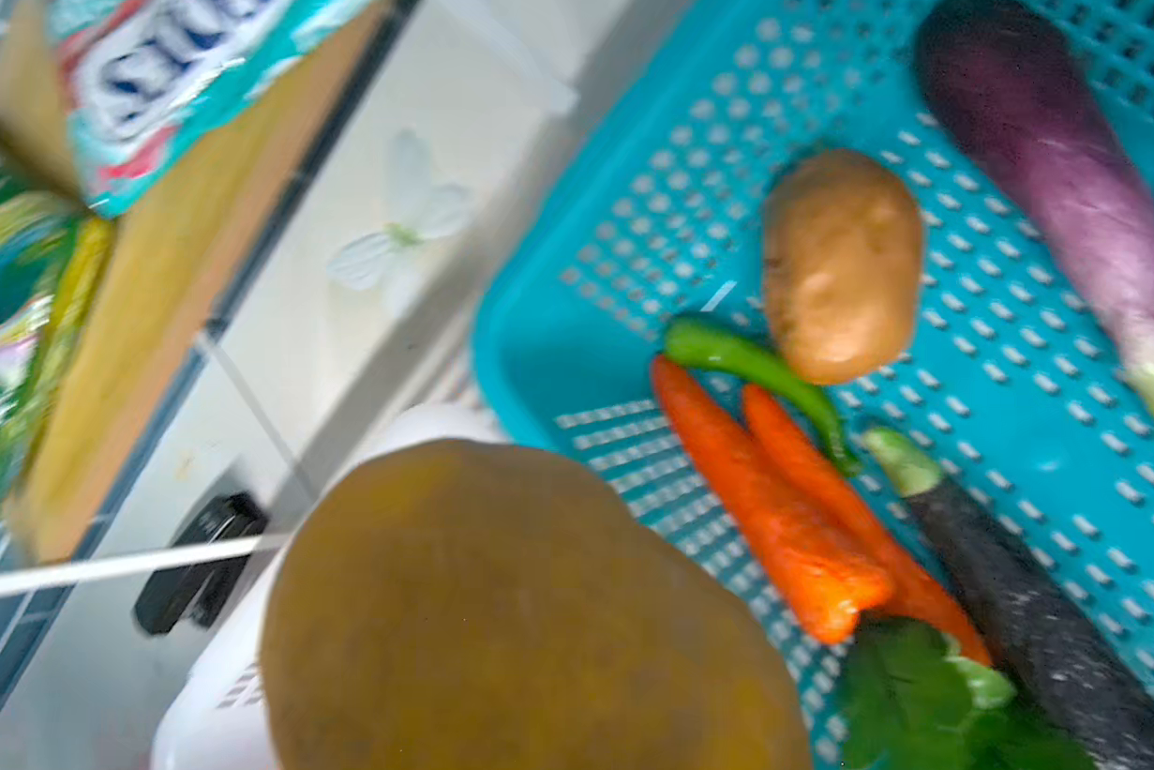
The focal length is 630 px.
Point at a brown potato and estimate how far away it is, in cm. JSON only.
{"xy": [842, 215], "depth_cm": 24.0}
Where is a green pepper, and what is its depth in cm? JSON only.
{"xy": [697, 343], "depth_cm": 29.2}
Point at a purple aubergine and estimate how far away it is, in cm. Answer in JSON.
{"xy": [997, 74], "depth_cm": 23.0}
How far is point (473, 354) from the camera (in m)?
0.248
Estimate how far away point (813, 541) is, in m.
0.233
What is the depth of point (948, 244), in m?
0.268
